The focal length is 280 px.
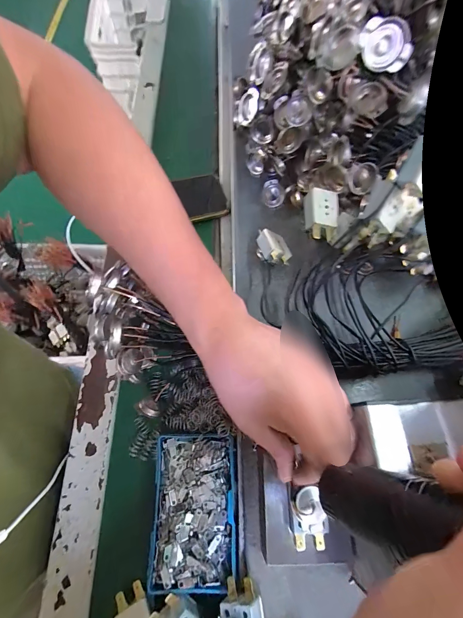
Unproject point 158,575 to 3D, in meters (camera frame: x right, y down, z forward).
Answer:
(-0.059, 0.214, 0.225)

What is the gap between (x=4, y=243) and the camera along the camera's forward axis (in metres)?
0.796

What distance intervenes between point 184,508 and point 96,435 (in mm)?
110

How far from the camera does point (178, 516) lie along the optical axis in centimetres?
24.5

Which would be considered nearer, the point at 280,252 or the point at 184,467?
the point at 184,467

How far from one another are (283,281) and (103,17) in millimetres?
1213

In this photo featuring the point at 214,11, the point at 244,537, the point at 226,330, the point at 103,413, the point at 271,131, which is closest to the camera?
the point at 226,330

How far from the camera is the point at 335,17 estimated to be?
0.808 feet

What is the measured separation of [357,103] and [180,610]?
0.462 metres

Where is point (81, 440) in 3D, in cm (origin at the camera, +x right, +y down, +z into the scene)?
(-15.0, 13.0, 27.9)

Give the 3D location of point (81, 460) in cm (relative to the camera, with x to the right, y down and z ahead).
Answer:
(-14.6, 14.7, 27.2)

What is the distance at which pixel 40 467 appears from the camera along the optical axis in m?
0.269

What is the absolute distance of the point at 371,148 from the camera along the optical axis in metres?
0.290

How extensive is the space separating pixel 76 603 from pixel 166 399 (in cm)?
17.2

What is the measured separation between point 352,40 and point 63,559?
498 mm

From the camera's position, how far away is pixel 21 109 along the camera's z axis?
6.47 inches

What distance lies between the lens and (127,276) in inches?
9.63

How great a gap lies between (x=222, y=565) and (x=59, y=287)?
0.859 metres

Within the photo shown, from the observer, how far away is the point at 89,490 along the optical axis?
0.263 meters

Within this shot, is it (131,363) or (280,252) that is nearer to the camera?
(131,363)

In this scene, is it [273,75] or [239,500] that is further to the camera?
[273,75]

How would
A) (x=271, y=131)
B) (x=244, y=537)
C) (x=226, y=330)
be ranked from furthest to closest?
1. (x=271, y=131)
2. (x=244, y=537)
3. (x=226, y=330)

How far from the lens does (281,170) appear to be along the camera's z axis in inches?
14.04
